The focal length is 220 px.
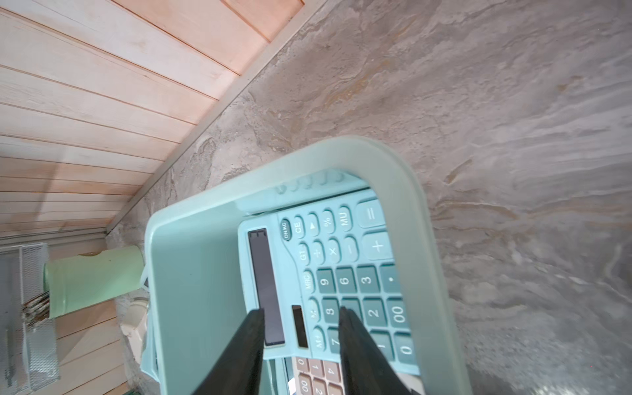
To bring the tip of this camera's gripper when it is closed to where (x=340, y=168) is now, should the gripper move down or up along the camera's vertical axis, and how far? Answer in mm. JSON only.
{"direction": "up", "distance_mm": 61}

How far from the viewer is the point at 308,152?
0.336 feet

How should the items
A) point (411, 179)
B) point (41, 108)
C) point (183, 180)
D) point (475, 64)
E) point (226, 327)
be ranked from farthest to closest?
point (183, 180) → point (41, 108) → point (226, 327) → point (475, 64) → point (411, 179)

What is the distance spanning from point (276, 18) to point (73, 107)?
1.040ft

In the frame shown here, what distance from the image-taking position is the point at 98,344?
0.668 metres

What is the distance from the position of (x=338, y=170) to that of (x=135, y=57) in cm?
33.1

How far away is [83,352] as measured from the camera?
64.2 centimetres

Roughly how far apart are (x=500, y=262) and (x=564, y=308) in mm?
41

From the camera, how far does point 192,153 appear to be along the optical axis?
41.8 centimetres

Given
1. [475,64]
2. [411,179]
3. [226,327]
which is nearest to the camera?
[411,179]

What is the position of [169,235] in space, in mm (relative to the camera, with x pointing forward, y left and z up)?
(191, 116, -33)

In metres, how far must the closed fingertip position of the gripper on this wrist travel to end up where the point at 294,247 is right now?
0.075

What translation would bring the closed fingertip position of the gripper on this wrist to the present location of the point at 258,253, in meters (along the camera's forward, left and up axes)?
(0.085, 0.037, 0.006)

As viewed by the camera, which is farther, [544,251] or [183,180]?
[183,180]

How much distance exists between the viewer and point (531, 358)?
0.532 ft

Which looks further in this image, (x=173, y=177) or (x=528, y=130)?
(x=173, y=177)

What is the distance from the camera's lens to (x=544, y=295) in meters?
0.157

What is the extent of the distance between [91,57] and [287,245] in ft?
1.063

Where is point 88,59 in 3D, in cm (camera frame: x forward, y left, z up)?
(26.7, 26.1, 15.3)

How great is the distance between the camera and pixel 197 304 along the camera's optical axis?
19.5 centimetres

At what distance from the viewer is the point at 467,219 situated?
181mm

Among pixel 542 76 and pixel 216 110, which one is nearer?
pixel 542 76

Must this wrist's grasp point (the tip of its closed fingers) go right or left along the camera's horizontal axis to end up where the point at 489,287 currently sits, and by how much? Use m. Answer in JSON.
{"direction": "right", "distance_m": 0.147}

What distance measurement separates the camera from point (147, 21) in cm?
24.9

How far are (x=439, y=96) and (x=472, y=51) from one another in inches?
1.43

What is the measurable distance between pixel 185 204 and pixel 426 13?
0.252 m

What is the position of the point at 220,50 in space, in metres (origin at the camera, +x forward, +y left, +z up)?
(0.304, 0.114, 0.185)
